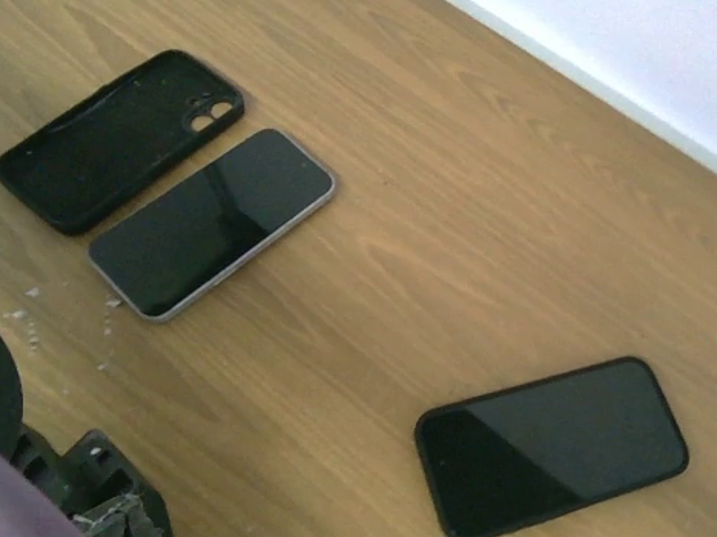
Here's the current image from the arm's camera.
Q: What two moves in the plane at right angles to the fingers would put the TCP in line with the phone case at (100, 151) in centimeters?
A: 22.3 centimeters to the left and 0.0 centimeters up, roughly.
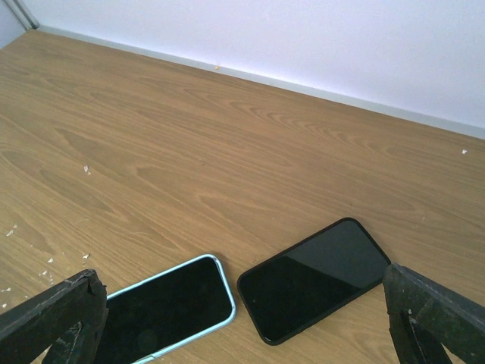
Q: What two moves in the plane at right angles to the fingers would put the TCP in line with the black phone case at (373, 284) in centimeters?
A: 12.6 centimeters to the right and 14.4 centimeters down, roughly.
